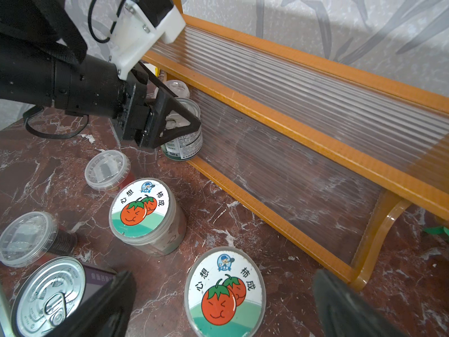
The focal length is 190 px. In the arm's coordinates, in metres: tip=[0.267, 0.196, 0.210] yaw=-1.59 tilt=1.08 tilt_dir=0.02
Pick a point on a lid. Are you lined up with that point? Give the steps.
Lid: at (224, 287)
Where the gripper would land, going straight down: (232, 295)
Error right in the picture: about -0.007 m
Error up in the picture: about 0.007 m
Picture right, in the arm's axes = (cos(yaw), sin(yaw)) = (cos(-1.59), sin(-1.59)) = (-0.019, -1.000)
Picture up, in the arm's axes = (-sin(yaw), cos(yaw)) = (1.000, -0.019)
Move = error right * picture right + error up * picture up = -0.007 * (-0.019, -1.000) + 0.007 * (1.000, -0.019) = (0.007, 0.007) m
Target = tip + move = (0.267, 0.196) + (0.007, 0.007) = (0.274, 0.203) m
Distance to move = sqrt(0.007^2 + 0.007^2) = 0.010 m
Lined up (within 0.02 m)? 0.010 < 0.02, so yes
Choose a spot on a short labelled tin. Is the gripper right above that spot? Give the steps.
Short labelled tin: at (183, 148)
Where the gripper would land, going straight down: (232, 295)
Error right in the picture: about -0.075 m
Error up in the picture: about 0.188 m
Picture right, in the arm's axes = (cos(yaw), sin(yaw)) = (cos(-1.59), sin(-1.59)) = (-0.019, -1.000)
Picture up, in the arm's axes = (-sin(yaw), cos(yaw)) = (1.000, -0.019)
Move = error right * picture right + error up * picture up = -0.075 * (-0.019, -1.000) + 0.188 * (1.000, -0.019) = (0.189, 0.071) m
Target = tip + move = (0.267, 0.196) + (0.189, 0.071) = (0.456, 0.267) m
Distance to move = sqrt(0.189^2 + 0.071^2) = 0.202 m
Lined up (within 0.02 m)? 0.202 >= 0.02, so no
